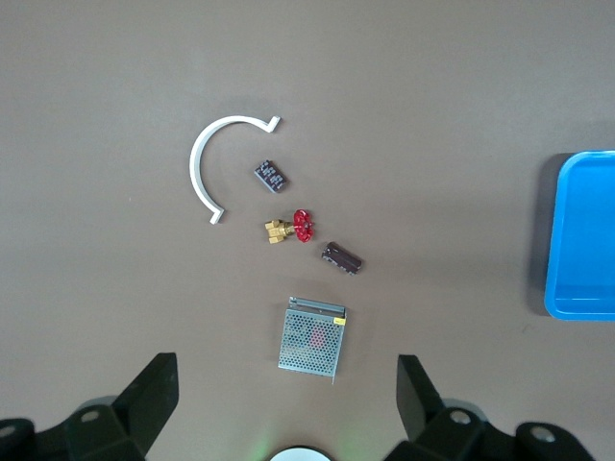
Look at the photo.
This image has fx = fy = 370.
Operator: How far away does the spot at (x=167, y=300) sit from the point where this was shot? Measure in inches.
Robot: It's about 26.2 inches away.
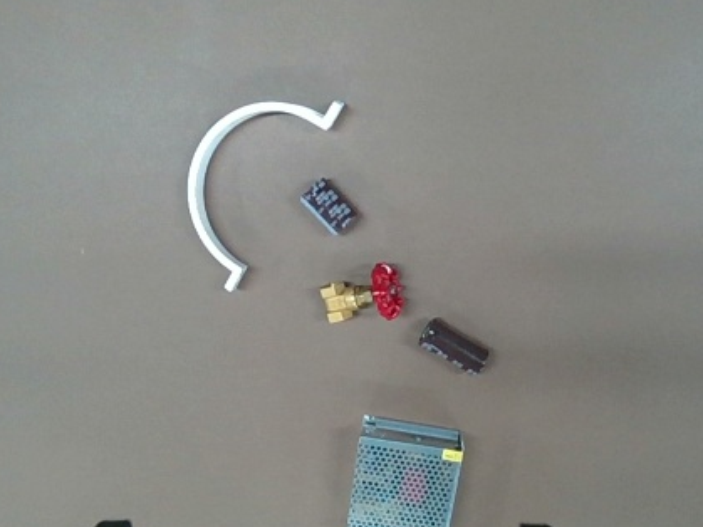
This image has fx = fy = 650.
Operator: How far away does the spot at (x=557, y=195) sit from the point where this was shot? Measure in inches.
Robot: It's about 23.5 inches away.
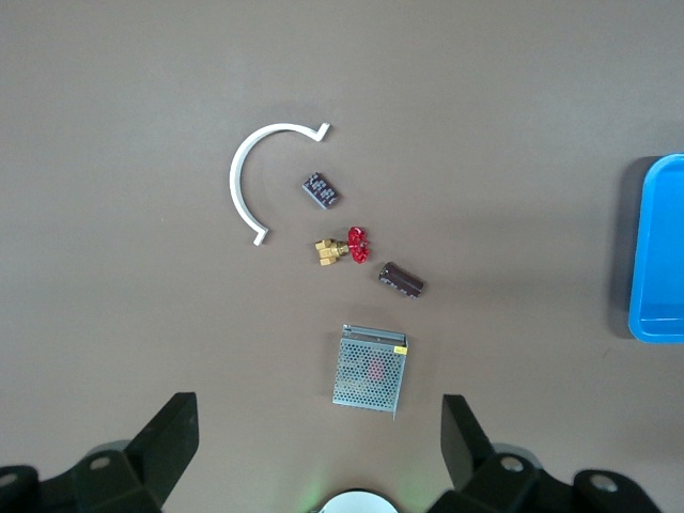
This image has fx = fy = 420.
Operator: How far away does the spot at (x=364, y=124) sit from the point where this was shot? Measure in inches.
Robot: It's about 22.8 inches away.
